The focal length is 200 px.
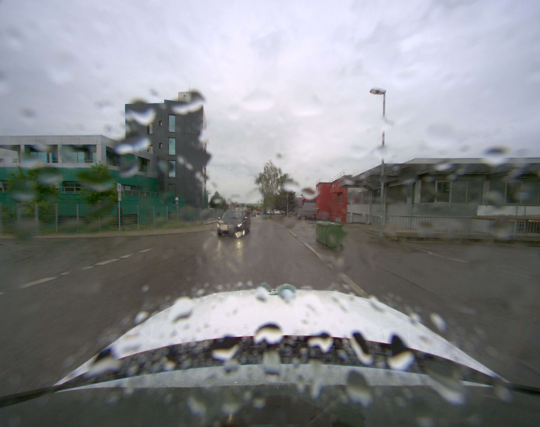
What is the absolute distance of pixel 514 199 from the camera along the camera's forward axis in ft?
65.0

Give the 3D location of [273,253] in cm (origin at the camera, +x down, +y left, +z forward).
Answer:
(155, 1, 769)

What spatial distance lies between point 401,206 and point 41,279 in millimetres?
23557

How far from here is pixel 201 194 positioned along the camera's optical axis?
123ft

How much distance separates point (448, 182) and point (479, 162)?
15.4 feet

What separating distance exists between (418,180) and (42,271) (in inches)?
900

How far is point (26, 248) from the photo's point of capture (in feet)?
31.4

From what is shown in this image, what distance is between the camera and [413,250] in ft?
26.9

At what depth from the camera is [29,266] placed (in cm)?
621

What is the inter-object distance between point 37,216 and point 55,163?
55.5 ft

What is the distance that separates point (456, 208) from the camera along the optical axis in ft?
56.5

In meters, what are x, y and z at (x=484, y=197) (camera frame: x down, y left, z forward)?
(-1.24, -17.88, 17.14)

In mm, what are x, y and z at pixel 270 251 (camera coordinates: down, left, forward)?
(1571, 152, 8167)

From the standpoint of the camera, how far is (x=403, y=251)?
7928mm

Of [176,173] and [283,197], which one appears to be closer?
[176,173]

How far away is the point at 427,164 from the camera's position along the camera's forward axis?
47.4 feet

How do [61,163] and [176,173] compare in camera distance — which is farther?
[176,173]

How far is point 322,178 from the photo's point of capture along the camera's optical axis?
5237cm

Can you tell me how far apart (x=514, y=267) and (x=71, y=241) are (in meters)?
19.4

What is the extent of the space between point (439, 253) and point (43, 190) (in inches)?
1107

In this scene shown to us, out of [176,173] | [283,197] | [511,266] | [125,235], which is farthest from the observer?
[283,197]

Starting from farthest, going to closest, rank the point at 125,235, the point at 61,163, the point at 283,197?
1. the point at 283,197
2. the point at 61,163
3. the point at 125,235

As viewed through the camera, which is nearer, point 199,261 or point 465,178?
point 199,261
